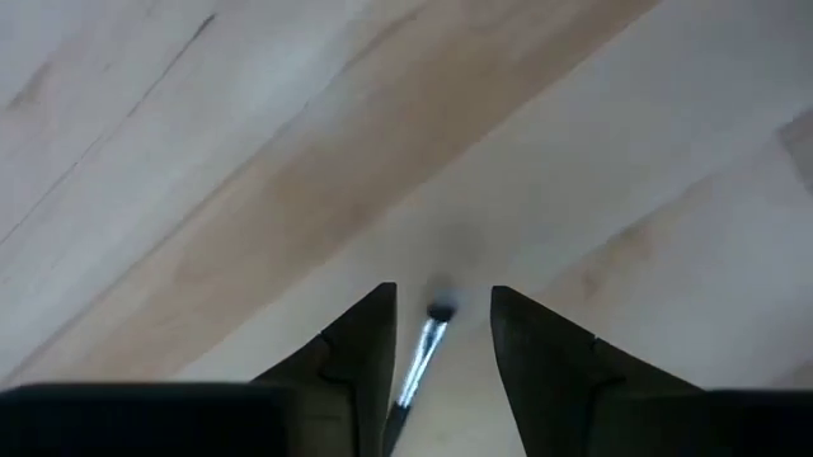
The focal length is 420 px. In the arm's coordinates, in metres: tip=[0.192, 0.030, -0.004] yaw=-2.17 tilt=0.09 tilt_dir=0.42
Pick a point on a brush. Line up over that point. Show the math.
Brush: pixel (426, 349)
Spot straight below the gripper: (446, 282)
Offset right in the image ≈ -0.005 m
Offset up in the image ≈ -0.023 m
Image right, in the arm's axes = (cos(yaw), sin(yaw)) = (cos(-2.17), sin(-2.17)) = (-0.564, -0.826)
Image up, in the arm's axes = (-sin(yaw), cos(yaw)) = (0.826, -0.564)
Move = offset right · image right + offset up · image up = -0.005 · (-0.564, -0.826) + (-0.023) · (0.826, -0.564) = (-0.016, 0.017) m
Goal = tip + move = (0.192, 0.030) + (-0.016, 0.017) = (0.176, 0.047) m
Length of the move = √((-0.016)² + 0.017²) = 0.023 m
Lined up before the move (within 0.02 m)? 0.023 ≥ 0.02, so no
